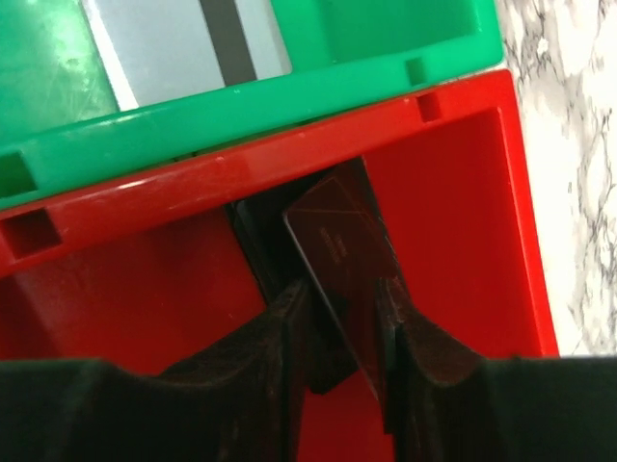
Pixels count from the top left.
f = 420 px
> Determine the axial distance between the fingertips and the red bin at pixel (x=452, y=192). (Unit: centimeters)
Close to 2.2 cm.
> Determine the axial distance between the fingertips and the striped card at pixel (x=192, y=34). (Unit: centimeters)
Close to 6.6 cm.
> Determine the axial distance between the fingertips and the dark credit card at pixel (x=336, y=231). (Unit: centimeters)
Close to 2.8 cm.
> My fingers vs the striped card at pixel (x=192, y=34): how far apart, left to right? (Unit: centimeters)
My estimate is 5.2 cm to the left.
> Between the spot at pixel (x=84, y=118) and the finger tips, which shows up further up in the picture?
In the picture, the spot at pixel (x=84, y=118) appears further up.
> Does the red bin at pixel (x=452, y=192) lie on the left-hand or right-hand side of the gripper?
From what I can see, right.
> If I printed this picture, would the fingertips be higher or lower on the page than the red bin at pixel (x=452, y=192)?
The fingertips are lower in the picture.
